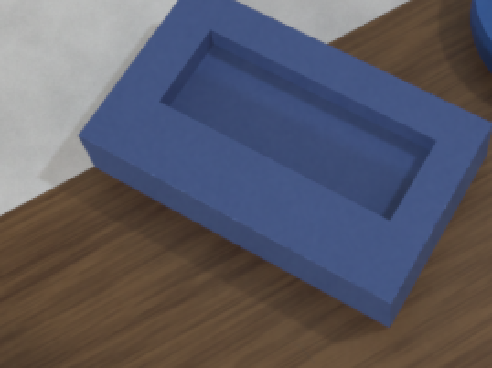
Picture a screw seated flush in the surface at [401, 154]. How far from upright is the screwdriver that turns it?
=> 0°.
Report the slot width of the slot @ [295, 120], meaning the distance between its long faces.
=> 0.042 meters.
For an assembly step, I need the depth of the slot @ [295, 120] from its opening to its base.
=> 0.012 meters.
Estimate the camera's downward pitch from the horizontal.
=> 66°.
